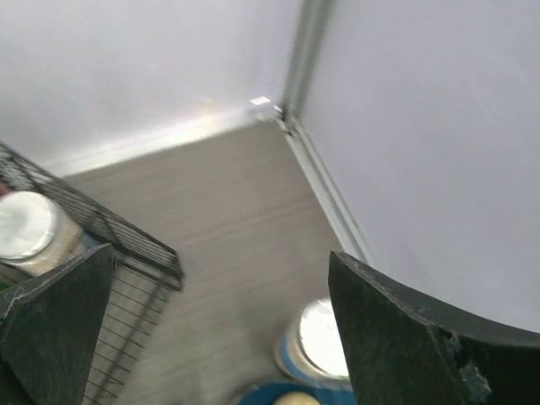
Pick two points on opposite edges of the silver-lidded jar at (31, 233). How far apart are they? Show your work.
Physical span ≈ 5.7 cm
Opposite edges: (3, 262), (59, 206)
Span in the image = √((59 - 3)² + (262 - 206)²) = 79 px
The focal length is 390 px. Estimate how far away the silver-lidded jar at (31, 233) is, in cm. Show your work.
Depth = focal length · physical span / span in the image = 390 · 5.7 / 79 = 28.1 cm
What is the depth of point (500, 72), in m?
0.270
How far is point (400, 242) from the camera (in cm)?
45.1
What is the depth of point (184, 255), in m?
0.482
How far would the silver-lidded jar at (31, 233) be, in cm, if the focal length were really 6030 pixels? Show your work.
Depth = focal length · physical span / span in the image = 6030 · 5.7 / 79 = 435.1 cm
